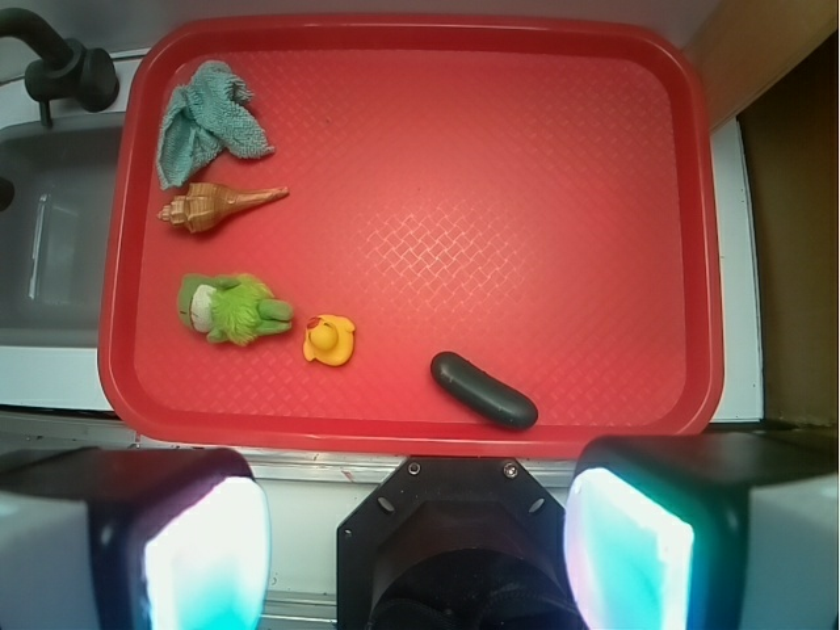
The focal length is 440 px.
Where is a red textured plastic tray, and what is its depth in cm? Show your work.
Pixel: (551, 169)
Edges: (112, 229), (716, 241)
Span in the image = sqrt((716 - 112)^2 + (241 - 229)^2) = 604 px
Actual span ≈ 40.6 cm
Distance = focal length * actual span / span in the image = 440 * 40.6 / 604 = 29.6 cm
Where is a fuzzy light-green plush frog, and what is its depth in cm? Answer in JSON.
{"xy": [232, 307], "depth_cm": 26.2}
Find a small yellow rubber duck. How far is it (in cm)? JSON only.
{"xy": [327, 341], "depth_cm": 26.7}
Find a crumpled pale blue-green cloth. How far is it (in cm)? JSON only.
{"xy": [202, 120], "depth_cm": 28.6}
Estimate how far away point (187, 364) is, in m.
0.29
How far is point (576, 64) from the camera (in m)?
0.30
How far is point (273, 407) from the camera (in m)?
0.28
